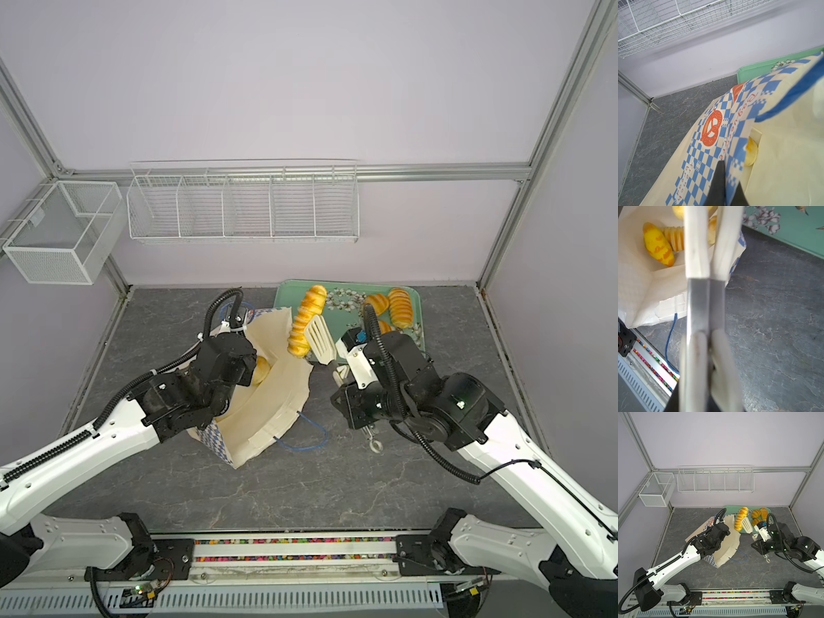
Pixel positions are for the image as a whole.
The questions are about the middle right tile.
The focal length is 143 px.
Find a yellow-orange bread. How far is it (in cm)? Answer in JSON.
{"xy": [658, 244], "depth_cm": 37.5}
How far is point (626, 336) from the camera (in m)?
0.47
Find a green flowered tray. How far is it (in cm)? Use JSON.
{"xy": [805, 226], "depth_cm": 34.7}
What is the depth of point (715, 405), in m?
0.06
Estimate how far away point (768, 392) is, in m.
0.31
